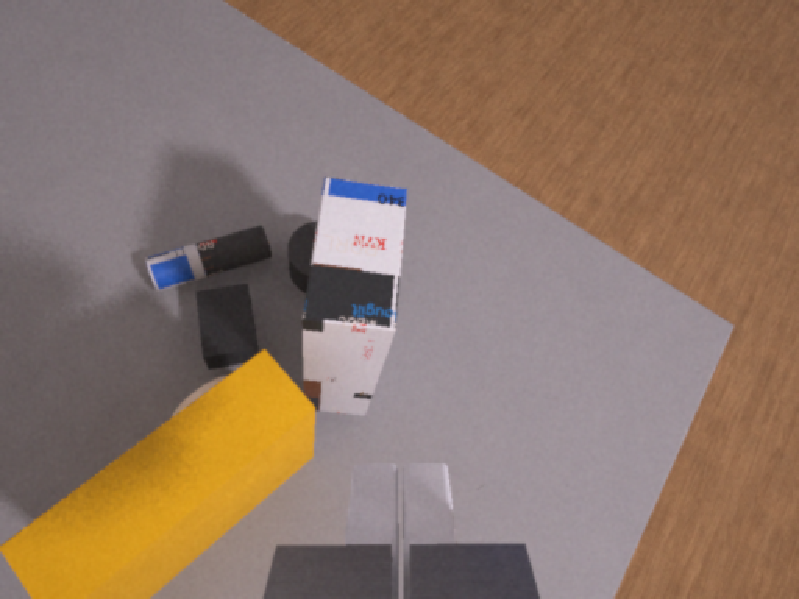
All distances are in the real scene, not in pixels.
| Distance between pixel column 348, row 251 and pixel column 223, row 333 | 129 mm |
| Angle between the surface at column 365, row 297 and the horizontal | 0° |
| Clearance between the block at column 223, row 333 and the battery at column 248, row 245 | 14 mm |
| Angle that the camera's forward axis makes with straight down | 26° |
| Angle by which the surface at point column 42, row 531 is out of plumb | 90° |
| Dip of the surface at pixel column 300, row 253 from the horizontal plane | 0° |
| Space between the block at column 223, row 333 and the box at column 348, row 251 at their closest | 29 mm |
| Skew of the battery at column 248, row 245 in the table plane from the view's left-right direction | 24° |
